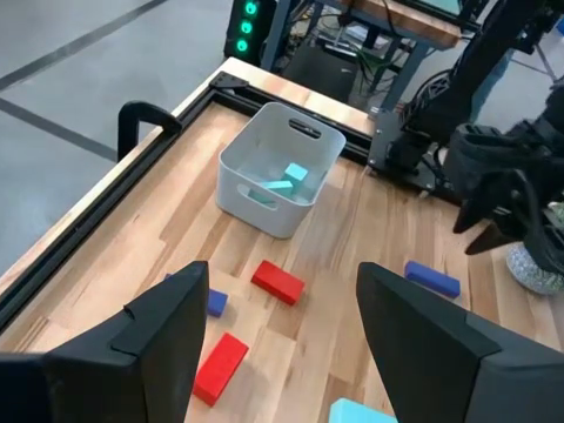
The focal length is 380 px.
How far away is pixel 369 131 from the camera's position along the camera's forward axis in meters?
0.791

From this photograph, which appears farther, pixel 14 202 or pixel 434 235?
pixel 14 202

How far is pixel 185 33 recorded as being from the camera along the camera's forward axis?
265.9 centimetres

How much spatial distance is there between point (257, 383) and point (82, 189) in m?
1.428

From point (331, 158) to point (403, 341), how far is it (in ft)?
1.736

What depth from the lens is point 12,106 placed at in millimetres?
1742

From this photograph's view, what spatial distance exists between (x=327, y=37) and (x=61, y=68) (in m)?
1.769

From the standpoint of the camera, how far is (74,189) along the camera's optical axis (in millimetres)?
1529

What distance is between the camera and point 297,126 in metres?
0.633

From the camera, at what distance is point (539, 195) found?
1.159 feet

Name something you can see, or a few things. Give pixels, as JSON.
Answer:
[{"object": "teal block", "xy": [281, 186]}]

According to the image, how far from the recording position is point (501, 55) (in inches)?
20.36

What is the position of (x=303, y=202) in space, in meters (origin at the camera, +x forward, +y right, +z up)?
(0.588, 0.032, 0.013)

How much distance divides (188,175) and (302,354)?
299 mm

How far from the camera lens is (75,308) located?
1.261 feet

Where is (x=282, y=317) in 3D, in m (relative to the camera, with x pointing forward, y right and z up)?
(0.452, 0.000, -0.126)

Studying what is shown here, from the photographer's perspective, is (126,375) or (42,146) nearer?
(126,375)

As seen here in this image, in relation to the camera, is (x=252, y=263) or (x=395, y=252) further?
(x=395, y=252)
